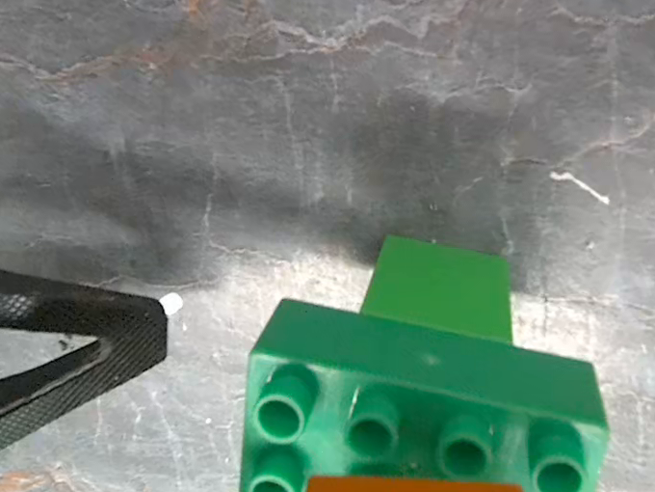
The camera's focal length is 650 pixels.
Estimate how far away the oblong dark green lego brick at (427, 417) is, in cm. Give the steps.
True size ≈ 6.3 cm
Edge pixels: (245, 405), (607, 429)
Apparent size = √((607 − 245)² + (429 − 405)²) = 363 px
Depth = focal length × true size / apparent size = 650 × 6.3 / 363 = 11.3 cm
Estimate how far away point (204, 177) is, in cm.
16.8
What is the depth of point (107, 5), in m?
0.158
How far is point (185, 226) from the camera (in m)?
0.172
